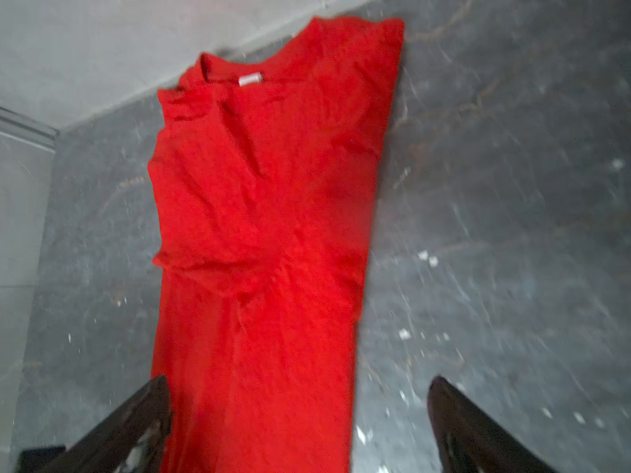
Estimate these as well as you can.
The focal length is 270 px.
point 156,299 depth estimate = 30.2 centimeters
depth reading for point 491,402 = 16.7 centimeters
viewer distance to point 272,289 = 23.2 centimeters
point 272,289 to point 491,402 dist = 16.7 centimeters
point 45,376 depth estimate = 38.6 centimeters
